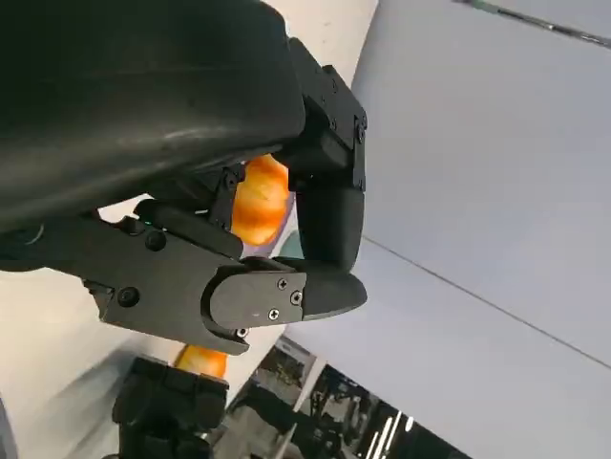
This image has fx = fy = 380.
Which has the larger distance to the camera, point (x=395, y=247) or point (x=221, y=376)?
Answer:
point (x=395, y=247)
what is distance between point (x=395, y=247) and point (x=524, y=369)
Answer:
around 30.9 cm
For this photo, is point (x=21, y=344) or point (x=524, y=369) closer to the camera?
Answer:
point (x=21, y=344)
How far off is point (x=359, y=38) from whoever took this picture?
Answer:
around 53.4 cm
Give the depth of point (x=365, y=229) relative to the camera.
Answer:
around 69.2 cm
Could you tell me how far apart point (x=21, y=344) and point (x=365, y=229) really are?
Answer:
around 54.8 cm
I'd like the distance from the camera to point (x=370, y=265).
Answer:
around 71.7 cm
